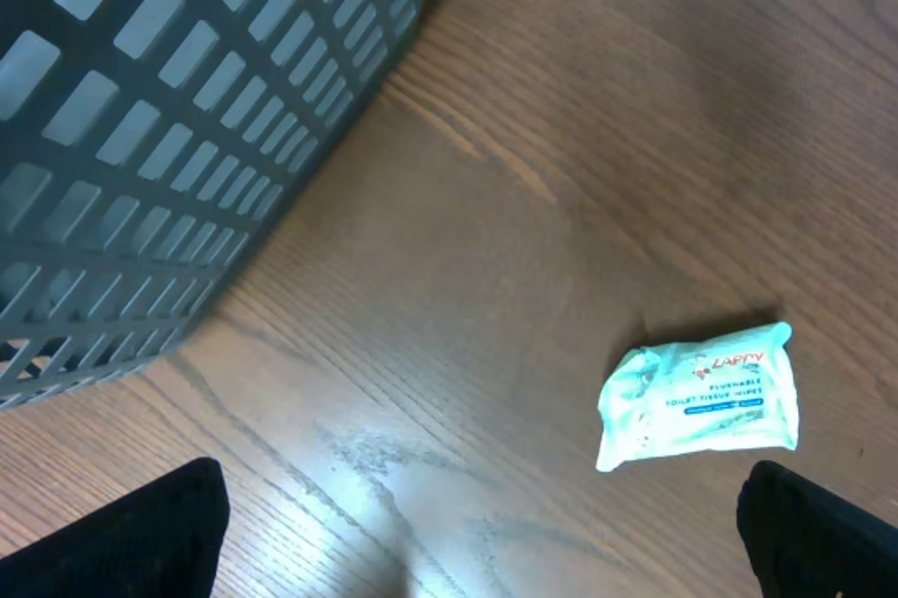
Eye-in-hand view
**Question:** Is the pale teal plastic packet positioned less than 20 in from the arm's fingertips? Write 1 for yes and 0 for no.
**Answer:** 1

